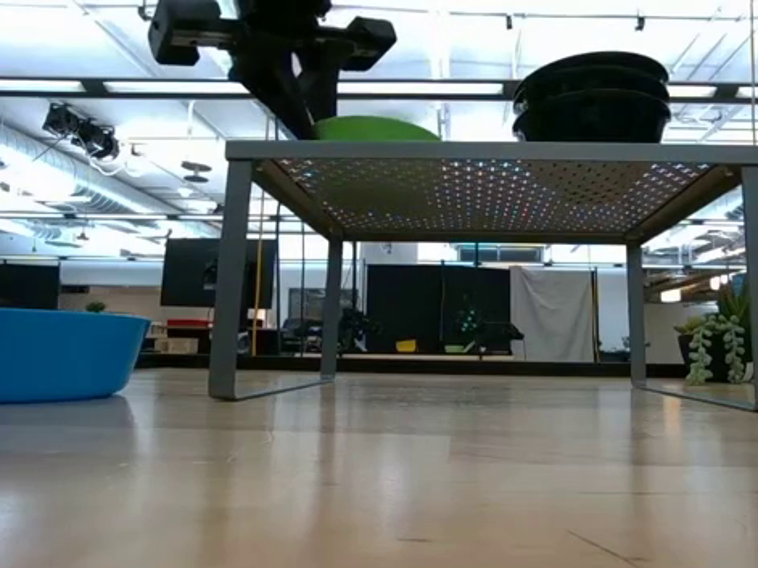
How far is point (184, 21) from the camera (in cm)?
32.4
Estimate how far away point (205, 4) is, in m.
0.334
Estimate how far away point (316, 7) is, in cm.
39.3
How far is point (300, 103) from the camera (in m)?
0.387
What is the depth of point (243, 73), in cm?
39.0
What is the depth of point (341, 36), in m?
0.430
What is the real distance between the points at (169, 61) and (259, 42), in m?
0.068
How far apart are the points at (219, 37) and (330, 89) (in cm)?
8.1
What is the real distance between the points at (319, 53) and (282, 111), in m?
0.055
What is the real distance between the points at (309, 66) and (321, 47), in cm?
2.3
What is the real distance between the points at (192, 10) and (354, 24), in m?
0.136
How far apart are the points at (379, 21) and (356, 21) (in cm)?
1.8
